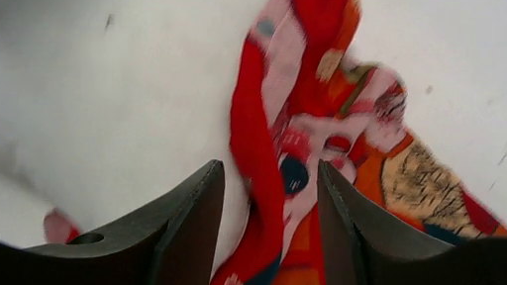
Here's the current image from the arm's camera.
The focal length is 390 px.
In the frame, are the gripper jaws left or right of the pillow at (x=84, y=44)?
right
To get the pillow at (x=84, y=44) over to the fabric at (x=309, y=105), would it have to go right or left in the image?
right
For the pillow at (x=84, y=44) to reach the fabric at (x=309, y=105), which vertical direction in the image does it need to move?
down
